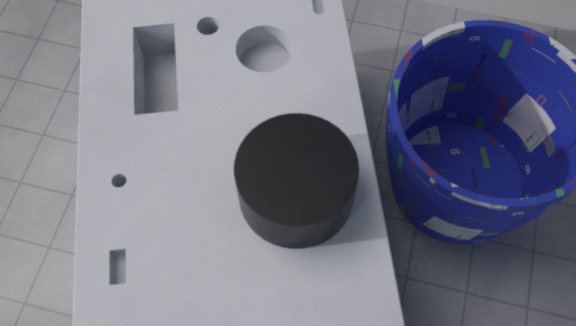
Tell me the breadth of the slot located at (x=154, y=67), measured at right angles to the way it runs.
1.7 centimeters
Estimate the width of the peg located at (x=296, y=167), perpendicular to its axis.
4.2 centimeters
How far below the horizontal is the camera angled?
64 deg
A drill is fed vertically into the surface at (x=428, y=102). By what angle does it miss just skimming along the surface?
10 deg
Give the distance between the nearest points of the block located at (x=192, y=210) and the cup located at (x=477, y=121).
1.0 centimeters
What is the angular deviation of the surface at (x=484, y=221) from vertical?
5 deg
